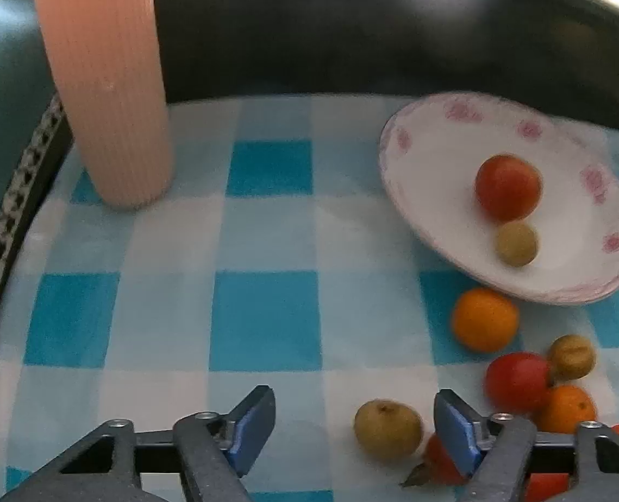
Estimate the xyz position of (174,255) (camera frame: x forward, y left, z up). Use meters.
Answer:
(0.222, 0.077, -0.001)

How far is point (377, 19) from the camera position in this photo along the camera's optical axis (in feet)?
0.827

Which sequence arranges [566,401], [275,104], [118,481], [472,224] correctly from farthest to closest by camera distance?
[275,104] → [472,224] → [566,401] → [118,481]

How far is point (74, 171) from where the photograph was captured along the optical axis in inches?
10.10

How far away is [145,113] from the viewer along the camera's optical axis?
0.655ft

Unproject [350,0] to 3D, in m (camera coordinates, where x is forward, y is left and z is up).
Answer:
(0.240, -0.022, 0.173)

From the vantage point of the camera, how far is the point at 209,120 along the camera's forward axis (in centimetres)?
29.6

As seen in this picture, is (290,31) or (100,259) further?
(290,31)

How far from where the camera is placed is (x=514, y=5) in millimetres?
227

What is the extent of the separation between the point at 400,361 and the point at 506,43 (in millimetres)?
251

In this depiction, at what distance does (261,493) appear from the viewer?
15.0 cm

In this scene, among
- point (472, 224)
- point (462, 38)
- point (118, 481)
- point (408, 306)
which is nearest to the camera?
point (118, 481)

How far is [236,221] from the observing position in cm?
23.8

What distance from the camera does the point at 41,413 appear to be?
161 mm

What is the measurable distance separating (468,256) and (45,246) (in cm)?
25.5

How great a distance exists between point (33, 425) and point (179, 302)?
0.104 metres

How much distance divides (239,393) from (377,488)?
76 mm

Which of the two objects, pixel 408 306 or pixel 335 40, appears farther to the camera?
pixel 335 40

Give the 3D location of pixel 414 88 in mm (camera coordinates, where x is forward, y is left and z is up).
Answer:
(301, -80, 133)

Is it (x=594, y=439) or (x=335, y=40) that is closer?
(x=594, y=439)

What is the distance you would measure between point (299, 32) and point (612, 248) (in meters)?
0.259

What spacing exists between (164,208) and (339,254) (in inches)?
4.43

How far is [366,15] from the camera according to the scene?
250 mm
